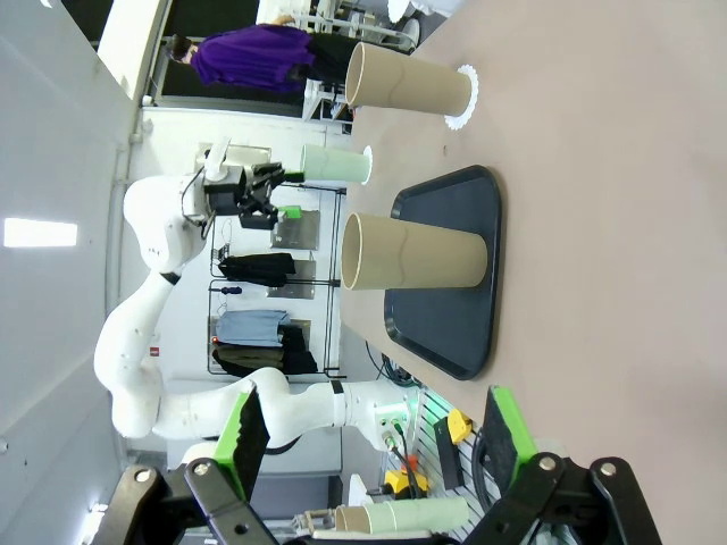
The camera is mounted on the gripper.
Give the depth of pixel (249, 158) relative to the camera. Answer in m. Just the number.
4.0
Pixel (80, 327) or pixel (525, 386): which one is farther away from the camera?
pixel (80, 327)
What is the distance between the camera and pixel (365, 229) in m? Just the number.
0.4
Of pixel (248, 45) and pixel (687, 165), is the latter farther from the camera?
no
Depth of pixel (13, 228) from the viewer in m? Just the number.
1.8
